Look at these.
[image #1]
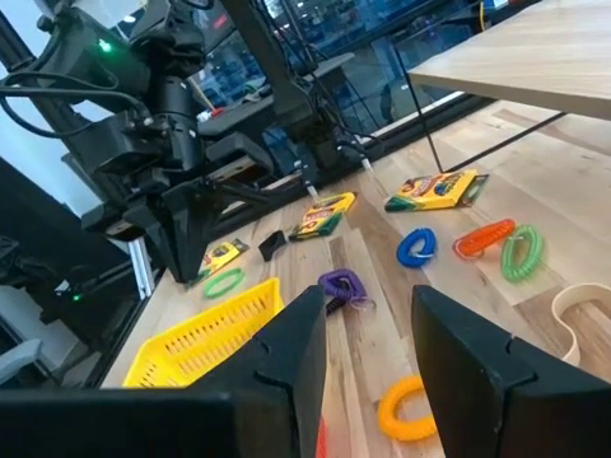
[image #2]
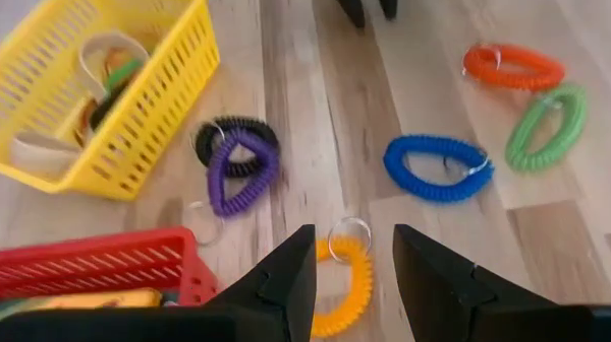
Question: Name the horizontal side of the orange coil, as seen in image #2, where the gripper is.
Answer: Left.

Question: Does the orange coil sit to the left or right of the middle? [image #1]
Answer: Right.

